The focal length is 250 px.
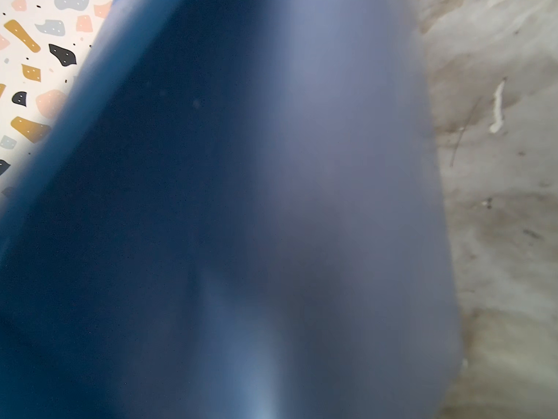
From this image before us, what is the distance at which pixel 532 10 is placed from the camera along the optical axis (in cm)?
8.6

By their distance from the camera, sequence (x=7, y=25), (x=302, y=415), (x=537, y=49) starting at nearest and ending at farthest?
(x=302, y=415) < (x=537, y=49) < (x=7, y=25)

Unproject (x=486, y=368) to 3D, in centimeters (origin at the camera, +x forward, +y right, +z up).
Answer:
(6.7, 5.6, -4.0)

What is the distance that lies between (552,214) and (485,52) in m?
0.059

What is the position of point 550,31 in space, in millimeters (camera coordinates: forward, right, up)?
(81, 89, 55)

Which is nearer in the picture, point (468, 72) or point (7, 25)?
point (468, 72)

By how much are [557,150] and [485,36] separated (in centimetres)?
4.9

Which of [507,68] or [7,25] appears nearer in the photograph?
[507,68]

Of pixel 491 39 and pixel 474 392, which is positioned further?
pixel 491 39

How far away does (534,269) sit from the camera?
2.65 inches

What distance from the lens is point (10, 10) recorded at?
42.4 centimetres

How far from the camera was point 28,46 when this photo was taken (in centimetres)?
44.8

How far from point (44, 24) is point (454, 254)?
714 millimetres

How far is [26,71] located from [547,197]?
0.710 m

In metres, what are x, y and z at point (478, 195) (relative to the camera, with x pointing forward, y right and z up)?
(0.079, 0.064, 0.004)

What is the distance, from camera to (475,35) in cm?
9.5

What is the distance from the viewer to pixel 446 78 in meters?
0.096

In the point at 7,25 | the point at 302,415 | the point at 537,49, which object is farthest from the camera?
the point at 7,25

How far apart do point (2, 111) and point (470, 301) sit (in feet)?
2.292

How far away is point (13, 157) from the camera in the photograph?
46.3 centimetres

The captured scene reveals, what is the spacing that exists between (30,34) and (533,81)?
70.6 centimetres

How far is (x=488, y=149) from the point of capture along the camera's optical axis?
81 mm

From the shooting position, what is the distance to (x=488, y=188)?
78 mm
